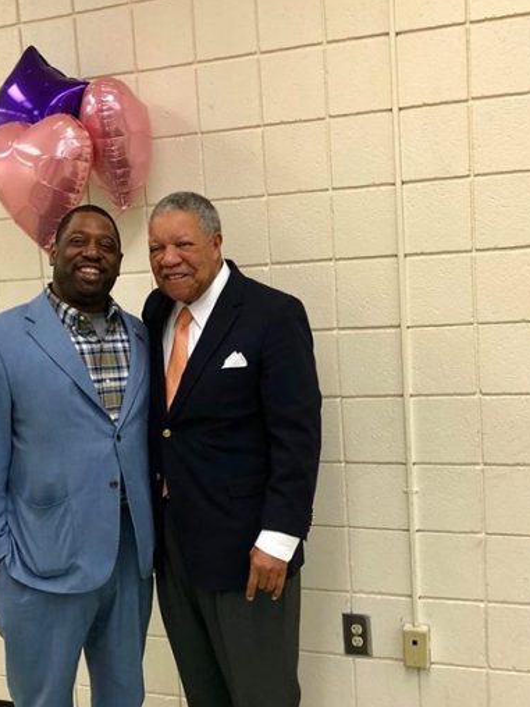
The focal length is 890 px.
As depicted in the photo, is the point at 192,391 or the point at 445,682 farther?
the point at 445,682

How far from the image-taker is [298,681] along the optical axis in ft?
7.60

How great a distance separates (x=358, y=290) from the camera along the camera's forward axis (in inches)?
93.0

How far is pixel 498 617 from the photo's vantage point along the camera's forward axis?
2333mm

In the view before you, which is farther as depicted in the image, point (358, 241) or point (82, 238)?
point (358, 241)

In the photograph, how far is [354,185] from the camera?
2346 millimetres

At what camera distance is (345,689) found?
2.49 m

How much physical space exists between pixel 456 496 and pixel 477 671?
48cm

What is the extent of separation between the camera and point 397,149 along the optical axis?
2.28 metres

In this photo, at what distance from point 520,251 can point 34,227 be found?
127 cm

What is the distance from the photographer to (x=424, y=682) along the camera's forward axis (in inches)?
95.0

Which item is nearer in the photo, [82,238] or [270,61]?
[82,238]

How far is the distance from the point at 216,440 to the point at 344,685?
3.04 ft

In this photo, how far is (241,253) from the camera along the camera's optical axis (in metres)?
2.46

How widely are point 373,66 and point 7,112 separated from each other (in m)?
0.99

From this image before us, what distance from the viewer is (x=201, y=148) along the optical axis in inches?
97.4

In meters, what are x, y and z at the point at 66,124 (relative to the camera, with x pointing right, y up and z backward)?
(-0.52, 0.59, -2.31)

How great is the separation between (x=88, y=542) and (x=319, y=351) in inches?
31.7

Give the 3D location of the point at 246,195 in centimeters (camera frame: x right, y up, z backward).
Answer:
(-5, 43, -244)

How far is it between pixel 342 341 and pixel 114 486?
74 centimetres

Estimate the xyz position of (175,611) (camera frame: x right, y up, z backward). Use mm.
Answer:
(-222, -643, -2192)
